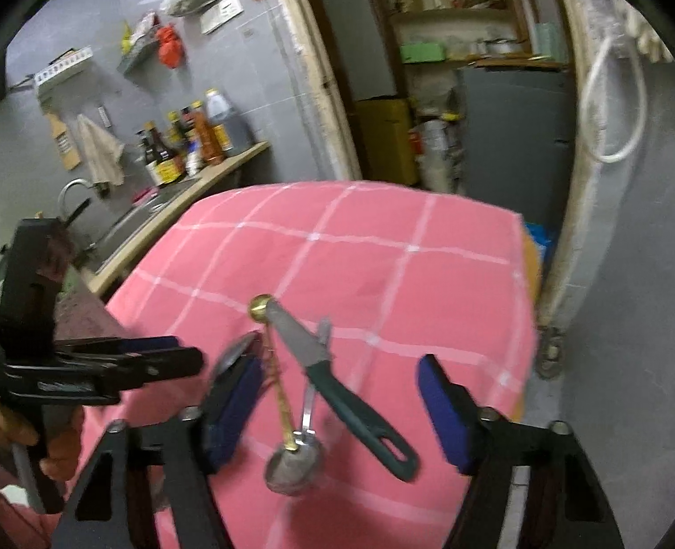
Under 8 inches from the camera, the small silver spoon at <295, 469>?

Yes.

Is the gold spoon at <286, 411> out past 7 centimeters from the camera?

Yes.

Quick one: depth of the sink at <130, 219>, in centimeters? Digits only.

79.0

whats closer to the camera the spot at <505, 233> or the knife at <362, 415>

knife at <362, 415>

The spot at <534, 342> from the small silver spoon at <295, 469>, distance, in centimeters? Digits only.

18.2

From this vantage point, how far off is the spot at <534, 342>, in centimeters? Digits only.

15.7

